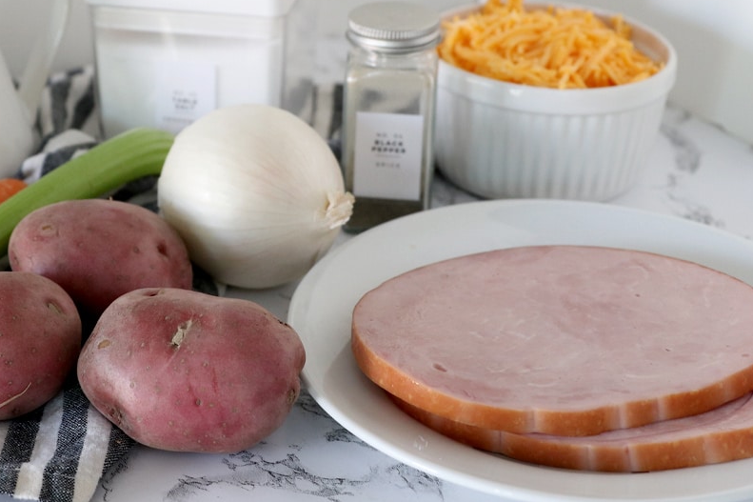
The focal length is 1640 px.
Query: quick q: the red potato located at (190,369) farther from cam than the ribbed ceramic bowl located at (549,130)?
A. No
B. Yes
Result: A
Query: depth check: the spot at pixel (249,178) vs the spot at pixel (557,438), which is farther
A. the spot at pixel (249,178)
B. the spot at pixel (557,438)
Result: A
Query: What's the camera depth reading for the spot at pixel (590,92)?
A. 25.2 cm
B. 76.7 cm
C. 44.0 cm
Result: B
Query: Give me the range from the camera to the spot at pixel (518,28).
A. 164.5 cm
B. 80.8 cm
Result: B
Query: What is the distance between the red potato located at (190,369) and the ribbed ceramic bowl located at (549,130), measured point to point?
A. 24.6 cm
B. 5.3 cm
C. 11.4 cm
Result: A
